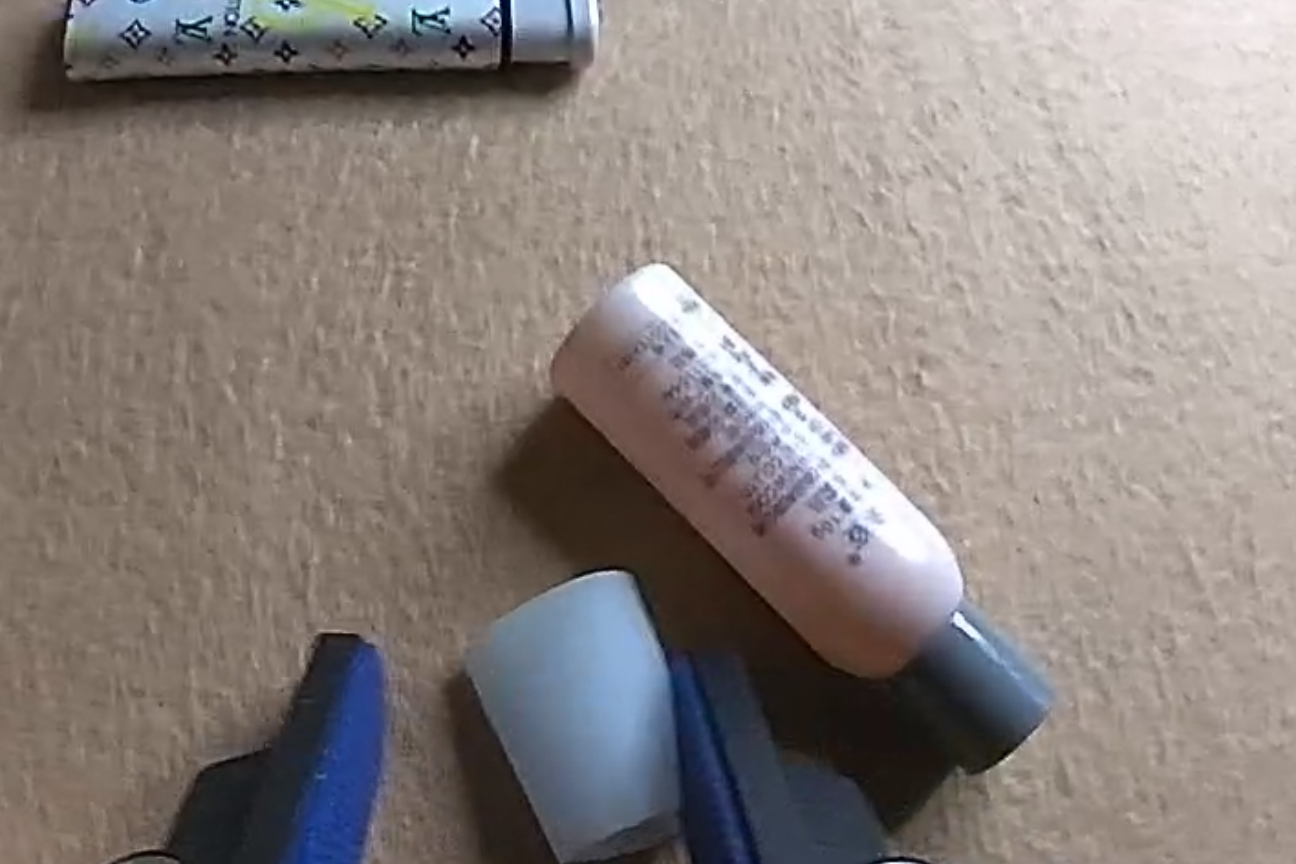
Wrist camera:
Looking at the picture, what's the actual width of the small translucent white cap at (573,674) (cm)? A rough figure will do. 2 centimetres.
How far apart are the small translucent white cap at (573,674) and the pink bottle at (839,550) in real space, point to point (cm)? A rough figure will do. 3 centimetres.
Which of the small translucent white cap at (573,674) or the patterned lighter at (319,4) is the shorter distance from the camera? The small translucent white cap.
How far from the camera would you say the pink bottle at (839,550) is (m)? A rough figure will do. 0.12 metres.
